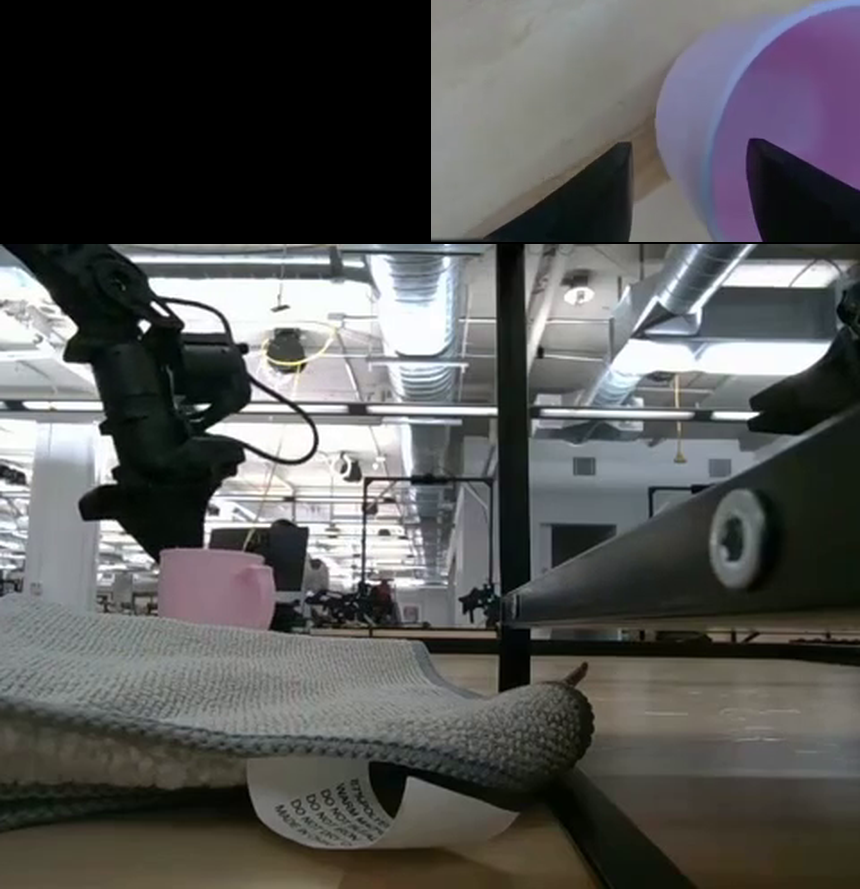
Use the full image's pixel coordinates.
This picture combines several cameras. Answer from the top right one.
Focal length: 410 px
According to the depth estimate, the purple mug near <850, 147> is 0.156 m from the camera.
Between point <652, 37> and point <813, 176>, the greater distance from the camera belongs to point <652, 37>.
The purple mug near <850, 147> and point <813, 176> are 0.086 m apart.
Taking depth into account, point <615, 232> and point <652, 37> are 0.118 m apart.
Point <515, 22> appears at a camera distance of 0.174 m.
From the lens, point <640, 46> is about 0.184 m away.
